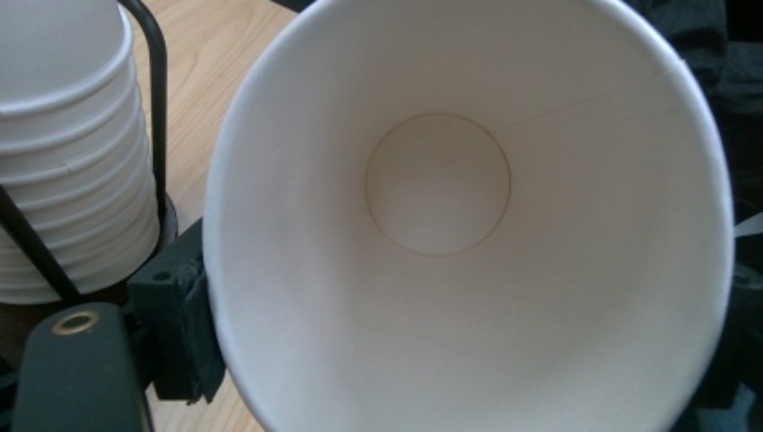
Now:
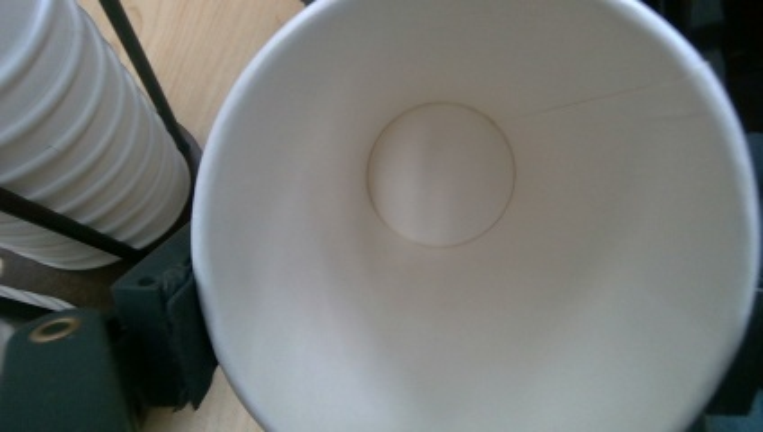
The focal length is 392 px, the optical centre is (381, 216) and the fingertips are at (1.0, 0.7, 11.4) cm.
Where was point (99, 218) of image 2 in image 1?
[65, 247]
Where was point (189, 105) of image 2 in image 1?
[176, 177]
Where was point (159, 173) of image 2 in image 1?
[135, 223]
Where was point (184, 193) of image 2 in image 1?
[148, 250]
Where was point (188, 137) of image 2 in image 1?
[168, 203]
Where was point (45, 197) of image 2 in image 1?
[32, 210]
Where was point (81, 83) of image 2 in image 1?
[113, 124]
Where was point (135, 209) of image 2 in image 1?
[101, 249]
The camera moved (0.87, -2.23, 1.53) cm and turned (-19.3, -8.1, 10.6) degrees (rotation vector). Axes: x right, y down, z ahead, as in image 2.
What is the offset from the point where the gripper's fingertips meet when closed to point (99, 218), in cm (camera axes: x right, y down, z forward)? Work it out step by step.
Match in image 1: (65, 247)
Lens distortion: small
Corrected for the turn = (65, 247) rotated by (19.3, 8.1, -10.6) degrees = (144, 166)
Parallax in y = 166 − 218 = -52 px
Pixels from centre = 166 − 216 = -50 px
Depth = (focal length × move down − pixels from centre × move ahead) / parallax = (392 × (-2.23) − (-50) × 1.53) / (-52) = (-874.16 − (-76.5)) / (-52) = -797.66 / (-52) = 15.3 cm
Right of the camera = (x − centre x) × depth / focal length = (99 − 381) × 15.3 / 392 = -11.0 cm
Down from the camera = (y − centre y) × depth / focal length = (218 − 216) × 15.3 / 392 = 0.1 cm
Offset = (right, down, depth) − fingertips = (-11.0, 0.1, 15.3) − (1.0, 0.7, 11.4) = (-12.0, -0.6, 3.9) cm
Between the fingers? no
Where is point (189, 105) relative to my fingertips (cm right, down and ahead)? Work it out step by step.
Match in image 1: (176, 177)
Lens distortion: small
Corrected for the turn = (176, 177) rotated by (19.3, 8.1, -10.6) degrees = (214, 77)
Parallax in y = 77 − 105 = -28 px
Pixels from centre = 77 − 216 = -139 px
Depth = (focal length × move down − pixels from centre × move ahead) / parallax = (392 × (-2.23) − (-139) × 1.53) / (-28) = (-874.16 − (-212.67)) / (-28) = -661.49 / (-28) = 23.6 cm
Right of the camera = (x − centre x) × depth / focal length = (189 − 381) × 23.6 / 392 = -11.6 cm
Down from the camera = (y − centre y) × depth / focal length = (105 − 216) × 23.6 / 392 = -6.7 cm
Offset = (right, down, depth) − fingertips = (-11.6, -6.7, 23.6) − (1.0, 0.7, 11.4) = (-12.6, -7.4, 12.2) cm
Between the fingers? no
